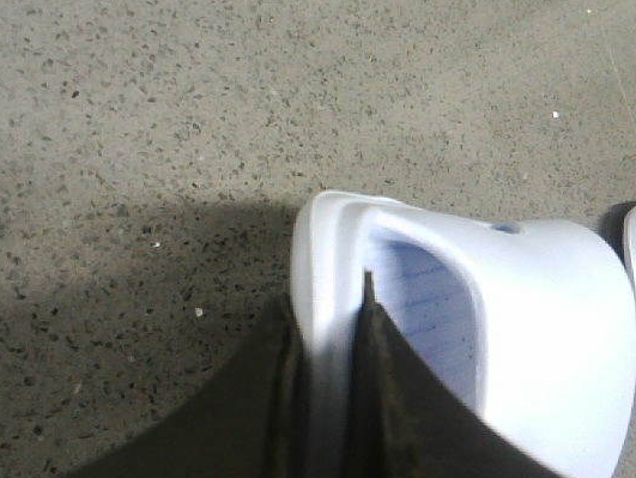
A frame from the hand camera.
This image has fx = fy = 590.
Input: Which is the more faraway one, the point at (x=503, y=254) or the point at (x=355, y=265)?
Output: point at (x=503, y=254)
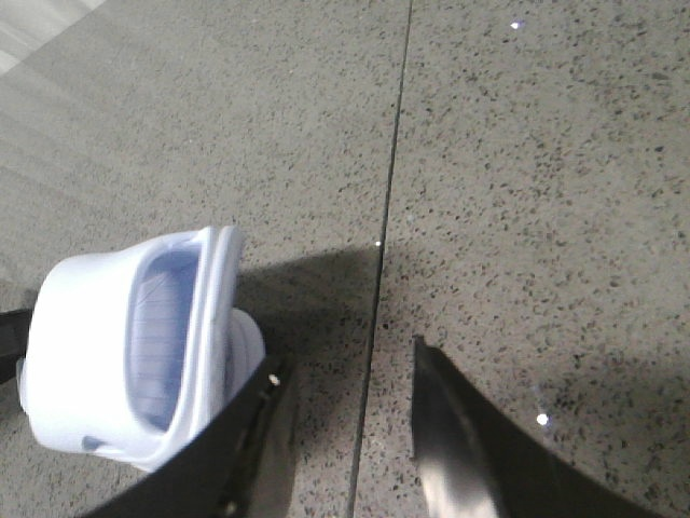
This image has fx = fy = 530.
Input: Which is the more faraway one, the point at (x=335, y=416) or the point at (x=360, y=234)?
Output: point at (x=360, y=234)
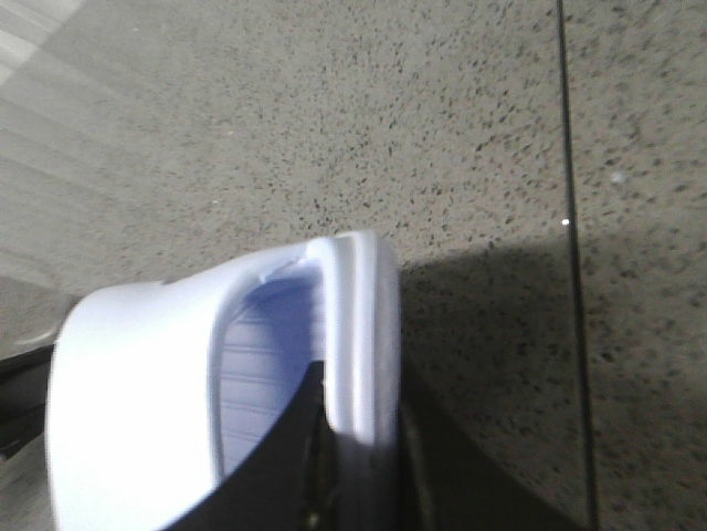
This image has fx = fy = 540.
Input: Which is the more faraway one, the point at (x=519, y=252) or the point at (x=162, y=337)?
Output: point at (x=519, y=252)
